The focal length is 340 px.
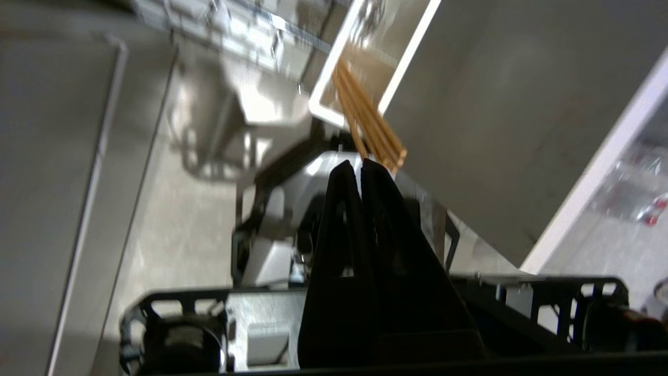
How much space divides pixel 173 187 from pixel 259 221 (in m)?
0.318

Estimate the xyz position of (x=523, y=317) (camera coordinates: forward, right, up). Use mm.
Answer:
(413, 242, -163)

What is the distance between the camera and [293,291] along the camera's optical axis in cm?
44.8

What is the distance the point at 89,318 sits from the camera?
0.756 m

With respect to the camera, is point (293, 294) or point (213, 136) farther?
point (213, 136)

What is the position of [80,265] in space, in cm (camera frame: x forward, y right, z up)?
(56.1, -41.8, -13.2)

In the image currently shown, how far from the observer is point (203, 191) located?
0.925 m

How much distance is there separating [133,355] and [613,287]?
2.569 feet

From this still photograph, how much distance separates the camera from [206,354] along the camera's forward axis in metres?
0.368

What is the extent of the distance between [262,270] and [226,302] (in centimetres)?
34.7

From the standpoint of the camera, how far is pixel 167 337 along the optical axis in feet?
1.212

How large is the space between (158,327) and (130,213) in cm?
57.5

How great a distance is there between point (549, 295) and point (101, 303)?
0.980 m

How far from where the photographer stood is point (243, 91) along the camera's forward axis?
85.6cm

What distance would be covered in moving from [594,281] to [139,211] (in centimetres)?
103.5

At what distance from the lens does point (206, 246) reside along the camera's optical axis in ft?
3.209

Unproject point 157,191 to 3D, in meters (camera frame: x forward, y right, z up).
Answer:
(0.904, -0.462, -0.013)

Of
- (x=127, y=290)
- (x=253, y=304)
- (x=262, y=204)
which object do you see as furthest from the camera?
(x=127, y=290)

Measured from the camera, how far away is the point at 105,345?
101.8 cm

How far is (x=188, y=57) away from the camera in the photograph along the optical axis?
2.651 ft

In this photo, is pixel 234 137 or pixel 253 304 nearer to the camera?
pixel 253 304

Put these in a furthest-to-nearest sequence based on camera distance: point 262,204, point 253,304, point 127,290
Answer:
point 127,290 > point 262,204 > point 253,304
